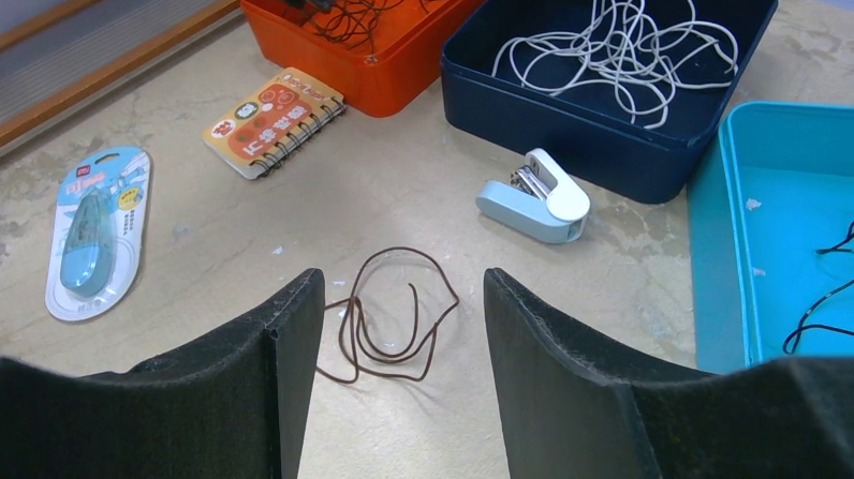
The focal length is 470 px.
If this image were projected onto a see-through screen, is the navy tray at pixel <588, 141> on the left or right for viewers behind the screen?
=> left
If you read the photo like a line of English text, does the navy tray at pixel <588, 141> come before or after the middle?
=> after
